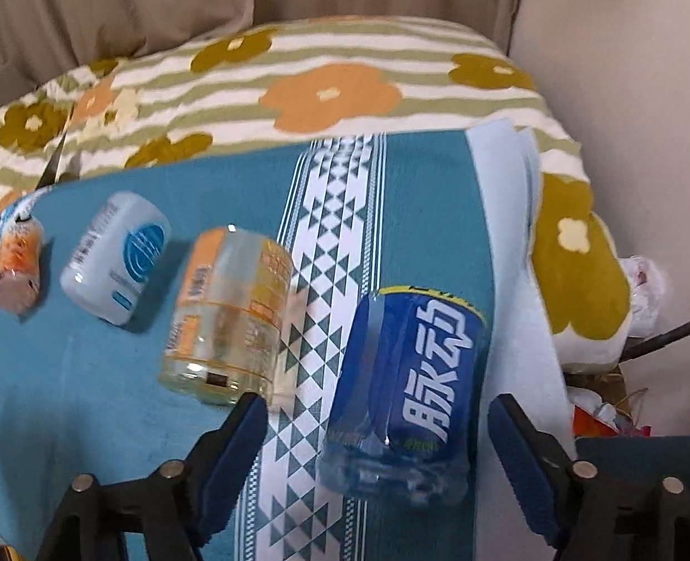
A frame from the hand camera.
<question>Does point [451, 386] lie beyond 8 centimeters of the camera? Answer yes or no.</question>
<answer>yes</answer>
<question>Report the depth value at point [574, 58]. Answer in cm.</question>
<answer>71.2 centimeters</answer>
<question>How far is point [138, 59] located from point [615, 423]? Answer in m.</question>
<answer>1.900 meters</answer>
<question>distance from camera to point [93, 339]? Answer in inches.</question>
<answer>9.0 inches</answer>
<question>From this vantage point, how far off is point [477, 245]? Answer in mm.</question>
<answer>239 millimeters</answer>
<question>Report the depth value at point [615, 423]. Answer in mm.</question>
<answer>473 millimeters</answer>
